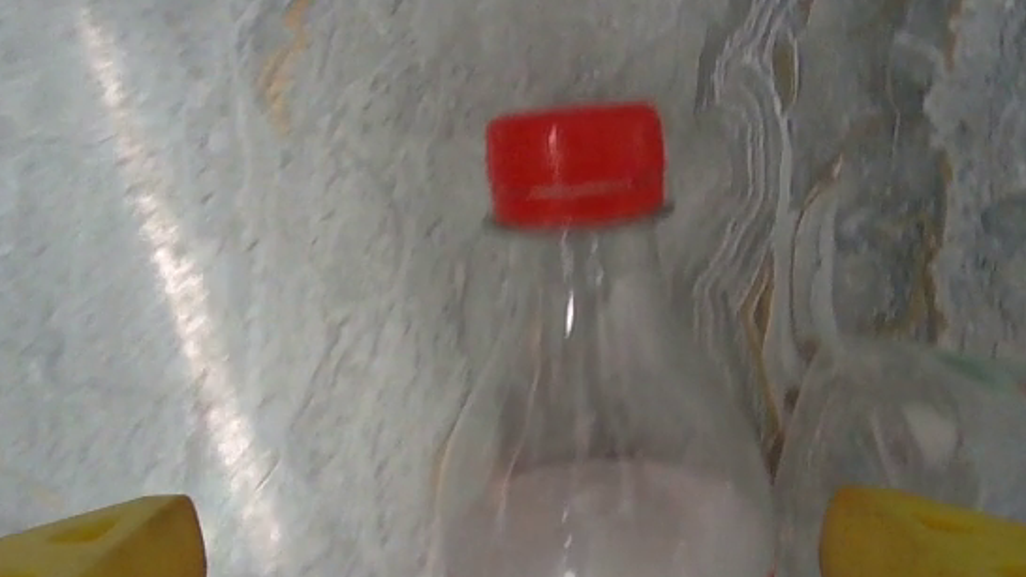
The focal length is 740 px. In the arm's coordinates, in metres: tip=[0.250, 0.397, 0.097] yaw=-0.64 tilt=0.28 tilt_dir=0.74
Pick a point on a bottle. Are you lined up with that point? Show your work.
Bottle: at (606, 493)
Spot straight below the gripper: (493, 353)
Error right in the picture ≈ 0.015 m
Error up in the picture ≈ -0.005 m
Picture right, in the arm's axes = (cos(yaw), sin(yaw)) = (cos(-0.64), sin(-0.64)) = (0.802, -0.597)
Picture up, in the arm's axes = (-sin(yaw), cos(yaw)) = (0.597, 0.802)
Move = error right · picture right + error up · picture up = 0.015 · (0.802, -0.597) + (-0.005) · (0.597, 0.802) = (0.009, -0.013) m
Target = tip + move = (0.250, 0.397) + (0.009, -0.013) = (0.259, 0.384) m
Distance to move = √(0.009² + (-0.013)²) = 0.016 m
Lined up (within 0.02 m)? 0.016 < 0.02, so yes
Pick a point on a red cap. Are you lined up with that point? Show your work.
Red cap: at (585, 164)
Spot straight below the gripper: (493, 353)
Error right in the picture ≈ 0.013 m
Error up in the picture ≈ 0.045 m
Picture right, in the arm's axes = (cos(yaw), sin(yaw)) = (cos(-0.64), sin(-0.64)) = (0.802, -0.597)
Picture up, in the arm's axes = (-sin(yaw), cos(yaw)) = (0.597, 0.802)
Move = error right · picture right + error up · picture up = 0.013 · (0.802, -0.597) + 0.045 · (0.597, 0.802) = (0.037, 0.028) m
Target = tip + move = (0.250, 0.397) + (0.037, 0.028) = (0.287, 0.425) m
Distance to move = √(0.037² + 0.028²) = 0.046 m
Lined up (within 0.02 m)? 0.046 ≥ 0.02, so no
